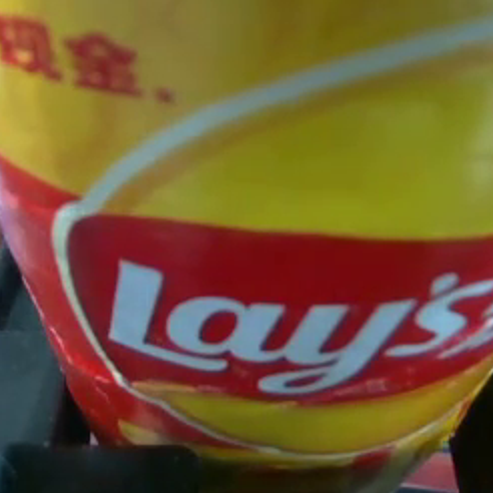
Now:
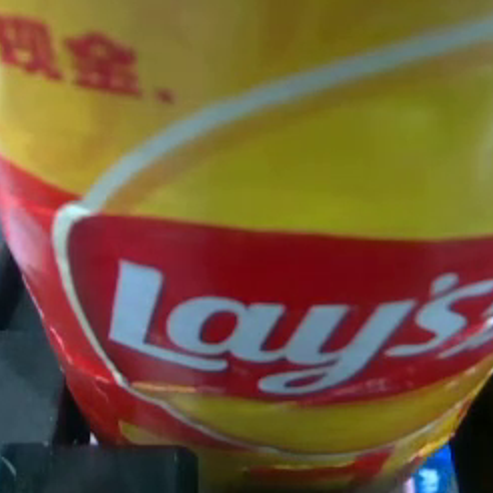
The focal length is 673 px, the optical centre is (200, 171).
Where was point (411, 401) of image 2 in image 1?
on the gripper
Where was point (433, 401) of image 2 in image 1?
on the gripper
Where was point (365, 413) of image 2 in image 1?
on the gripper
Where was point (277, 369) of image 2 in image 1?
on the gripper
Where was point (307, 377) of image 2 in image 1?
on the gripper
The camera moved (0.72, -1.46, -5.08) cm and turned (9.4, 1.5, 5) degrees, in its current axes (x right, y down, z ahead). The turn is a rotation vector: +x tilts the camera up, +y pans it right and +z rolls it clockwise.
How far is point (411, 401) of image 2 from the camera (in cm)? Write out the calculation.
Same point in image 1: it moves with the camera, so can't triangulate
Depth by eye ≈ 6.7 cm
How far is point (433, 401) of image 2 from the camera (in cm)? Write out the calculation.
Same point in image 1: it moves with the camera, so can't triangulate
Depth by eye ≈ 6.9 cm
